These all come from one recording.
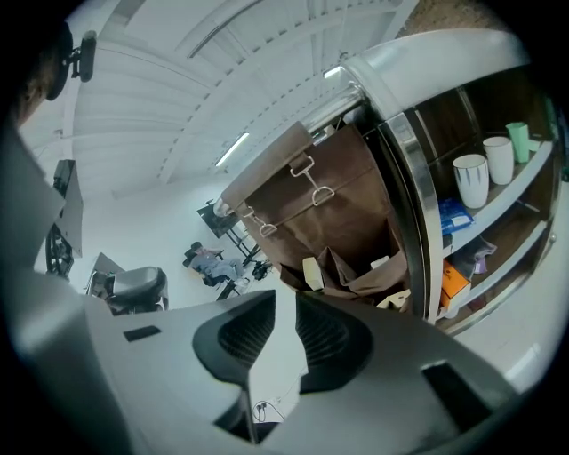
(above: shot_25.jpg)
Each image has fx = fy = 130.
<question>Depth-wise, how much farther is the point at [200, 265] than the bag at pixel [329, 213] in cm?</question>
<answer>203.2 cm</answer>
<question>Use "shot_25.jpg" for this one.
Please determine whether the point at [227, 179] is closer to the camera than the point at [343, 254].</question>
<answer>No</answer>
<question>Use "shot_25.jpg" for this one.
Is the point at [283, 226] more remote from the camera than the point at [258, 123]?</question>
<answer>No</answer>
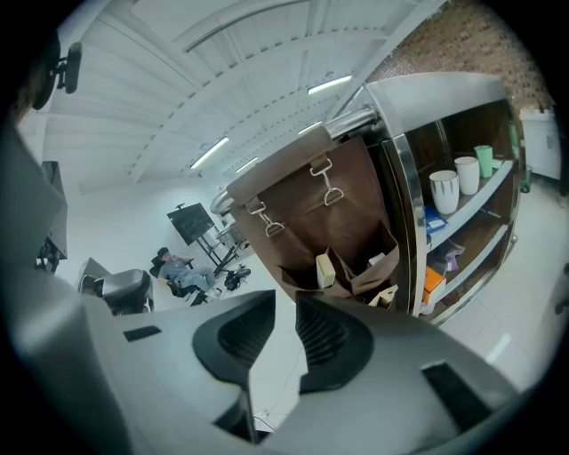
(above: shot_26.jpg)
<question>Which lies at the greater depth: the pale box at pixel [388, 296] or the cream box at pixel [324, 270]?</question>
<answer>The pale box</answer>
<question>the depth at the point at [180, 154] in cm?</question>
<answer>251.3 cm</answer>
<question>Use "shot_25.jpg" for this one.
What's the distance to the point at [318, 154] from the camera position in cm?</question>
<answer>16.6 cm</answer>
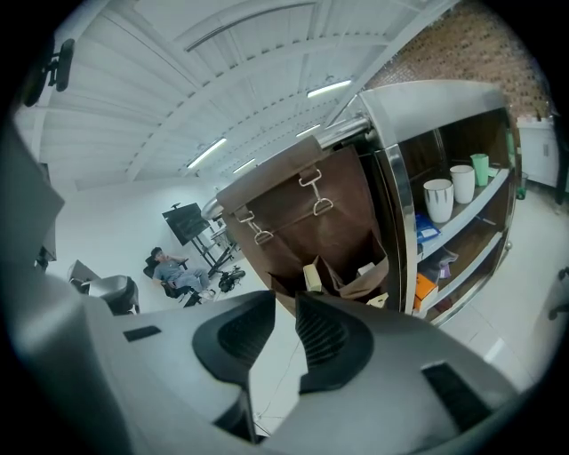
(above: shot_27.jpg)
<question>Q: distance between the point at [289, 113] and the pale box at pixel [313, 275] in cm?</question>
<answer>455.8 cm</answer>
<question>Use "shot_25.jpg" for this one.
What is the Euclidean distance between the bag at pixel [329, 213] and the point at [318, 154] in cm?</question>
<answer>8.9 cm</answer>
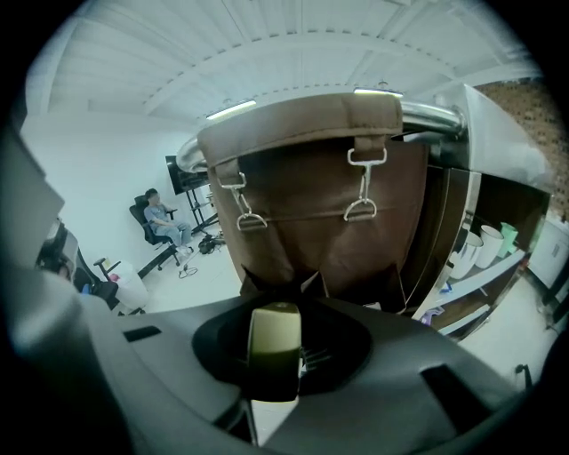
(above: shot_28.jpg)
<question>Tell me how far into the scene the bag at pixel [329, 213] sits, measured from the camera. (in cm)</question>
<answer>12.9 cm</answer>
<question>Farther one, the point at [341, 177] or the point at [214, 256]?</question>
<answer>The point at [214, 256]</answer>
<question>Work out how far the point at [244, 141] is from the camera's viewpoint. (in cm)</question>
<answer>8.5 cm</answer>
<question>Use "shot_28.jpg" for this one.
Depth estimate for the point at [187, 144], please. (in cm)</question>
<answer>10.4 cm</answer>
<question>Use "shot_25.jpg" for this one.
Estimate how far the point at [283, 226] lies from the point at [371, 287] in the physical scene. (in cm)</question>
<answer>17.8 cm</answer>
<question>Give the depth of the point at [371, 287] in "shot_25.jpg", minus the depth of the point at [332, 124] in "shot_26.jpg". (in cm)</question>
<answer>3.2 cm</answer>
